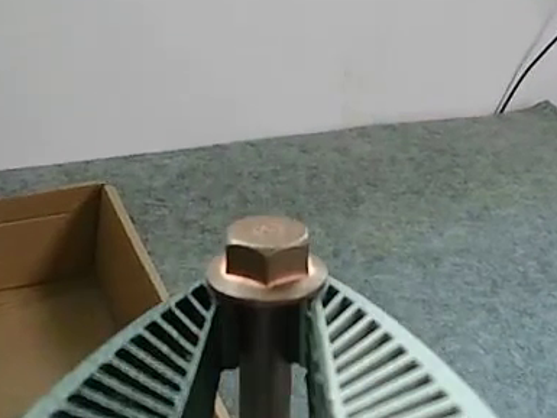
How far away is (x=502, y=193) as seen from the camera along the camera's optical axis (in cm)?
56.5

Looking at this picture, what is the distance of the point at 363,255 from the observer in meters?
0.459

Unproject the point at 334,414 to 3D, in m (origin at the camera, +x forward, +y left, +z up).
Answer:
(0.088, -0.008, -0.027)

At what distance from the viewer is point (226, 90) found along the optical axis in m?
0.486

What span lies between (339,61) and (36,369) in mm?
323

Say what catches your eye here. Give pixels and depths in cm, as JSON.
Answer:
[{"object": "copper-coloured hex-head bolt", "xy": [271, 256], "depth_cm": 11.3}]

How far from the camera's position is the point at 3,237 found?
34.4 centimetres

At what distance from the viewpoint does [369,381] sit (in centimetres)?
9.4

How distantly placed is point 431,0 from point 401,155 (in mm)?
135

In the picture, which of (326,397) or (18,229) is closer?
(326,397)

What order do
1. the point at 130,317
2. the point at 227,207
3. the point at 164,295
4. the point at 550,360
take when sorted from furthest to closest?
the point at 227,207, the point at 550,360, the point at 130,317, the point at 164,295

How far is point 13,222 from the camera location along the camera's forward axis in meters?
0.341

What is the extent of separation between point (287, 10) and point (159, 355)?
39.9cm

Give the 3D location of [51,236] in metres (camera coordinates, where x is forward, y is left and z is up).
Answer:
(0.358, 0.124, -0.015)

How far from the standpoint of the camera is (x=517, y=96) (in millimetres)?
670

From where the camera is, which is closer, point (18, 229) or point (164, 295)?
point (164, 295)

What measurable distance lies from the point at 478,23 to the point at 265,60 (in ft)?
0.698

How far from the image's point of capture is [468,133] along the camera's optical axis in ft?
2.106
